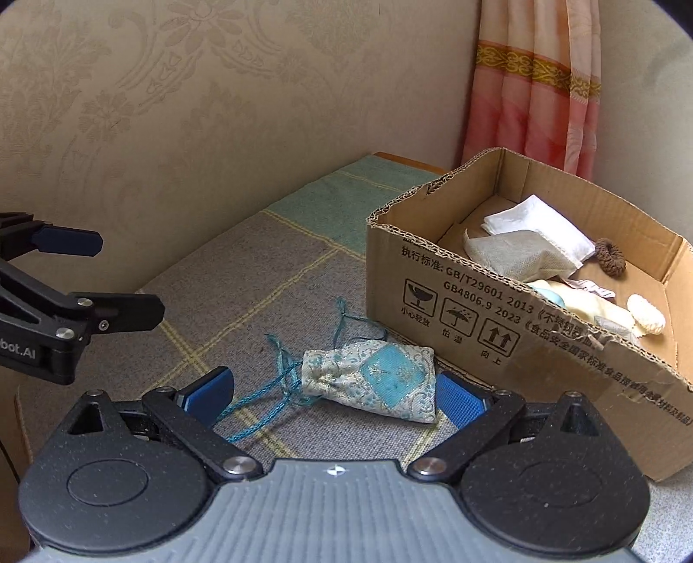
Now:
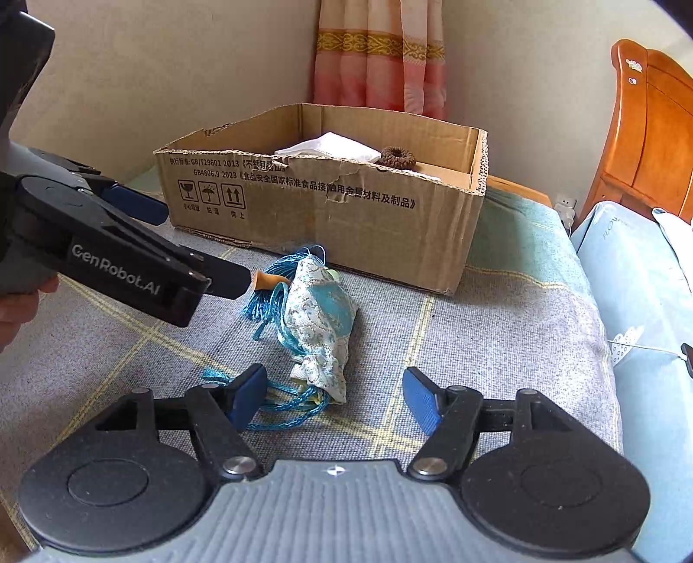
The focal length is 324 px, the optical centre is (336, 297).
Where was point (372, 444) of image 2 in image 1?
out of view
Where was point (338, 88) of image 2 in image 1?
[498, 114]
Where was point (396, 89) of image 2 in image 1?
[559, 127]
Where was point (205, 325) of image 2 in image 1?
hidden
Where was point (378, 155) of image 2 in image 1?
[592, 247]
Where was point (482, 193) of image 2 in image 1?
out of view
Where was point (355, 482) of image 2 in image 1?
on the gripper
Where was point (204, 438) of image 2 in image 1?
on the gripper
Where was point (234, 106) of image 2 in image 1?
[395, 119]
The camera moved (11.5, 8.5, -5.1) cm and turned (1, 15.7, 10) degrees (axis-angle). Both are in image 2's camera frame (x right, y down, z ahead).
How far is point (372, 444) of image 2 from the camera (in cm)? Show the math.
Same point in image 1: out of view, so can't triangulate
Estimated depth ≈ 13.8 cm
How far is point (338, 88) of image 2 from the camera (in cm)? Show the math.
Same point in image 1: (498, 114)
Lens distortion: too large to triangulate
Estimated depth ≈ 70.7 cm
